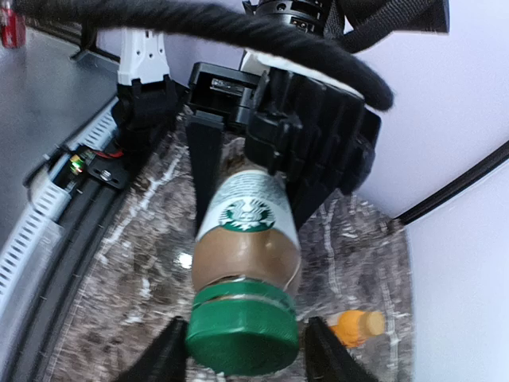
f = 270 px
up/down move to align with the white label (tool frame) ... up: 3.3 centimetres
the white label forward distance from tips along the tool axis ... 3.9 centimetres
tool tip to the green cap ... 2.4 centimetres
